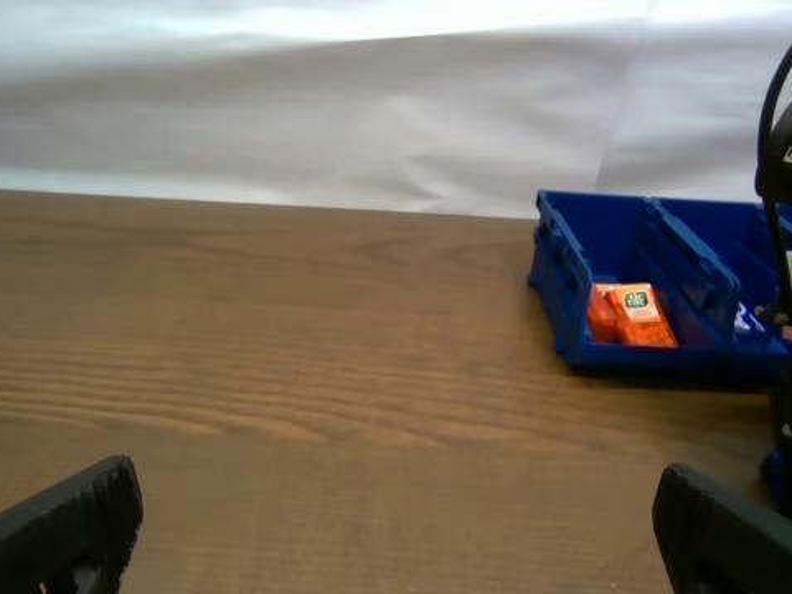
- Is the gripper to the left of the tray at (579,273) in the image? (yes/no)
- Yes
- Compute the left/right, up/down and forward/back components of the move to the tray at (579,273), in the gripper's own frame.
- 115 mm right, 74 mm down, 273 mm forward
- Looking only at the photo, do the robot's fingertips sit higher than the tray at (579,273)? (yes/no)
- No
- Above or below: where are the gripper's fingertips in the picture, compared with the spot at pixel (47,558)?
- Above
